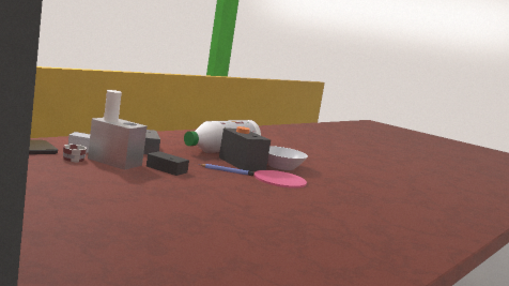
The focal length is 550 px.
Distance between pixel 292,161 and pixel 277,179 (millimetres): 89
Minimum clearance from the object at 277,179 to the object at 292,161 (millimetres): 23
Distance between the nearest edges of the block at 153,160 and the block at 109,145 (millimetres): 8
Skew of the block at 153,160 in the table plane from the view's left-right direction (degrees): 27
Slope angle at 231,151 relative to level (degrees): 90
